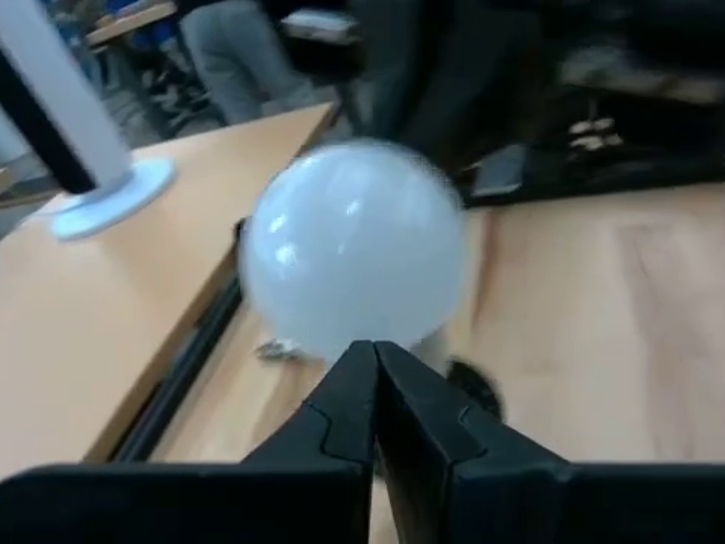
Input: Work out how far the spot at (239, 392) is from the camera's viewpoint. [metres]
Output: Roughly 0.495 m.
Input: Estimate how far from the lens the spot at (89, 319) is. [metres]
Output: 0.685 m, roughly.
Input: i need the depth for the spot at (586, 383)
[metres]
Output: About 0.393 m from the camera.
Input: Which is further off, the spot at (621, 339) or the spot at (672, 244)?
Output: The spot at (672, 244) is further.
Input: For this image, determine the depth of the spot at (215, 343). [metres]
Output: Roughly 0.563 m.
